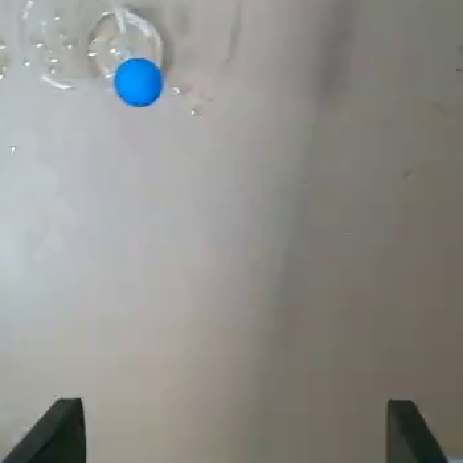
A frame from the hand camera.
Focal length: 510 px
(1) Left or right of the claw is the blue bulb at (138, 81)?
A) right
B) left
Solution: B
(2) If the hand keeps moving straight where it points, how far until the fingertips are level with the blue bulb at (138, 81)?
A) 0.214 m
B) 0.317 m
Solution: A
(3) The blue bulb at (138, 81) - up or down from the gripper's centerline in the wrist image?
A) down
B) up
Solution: B
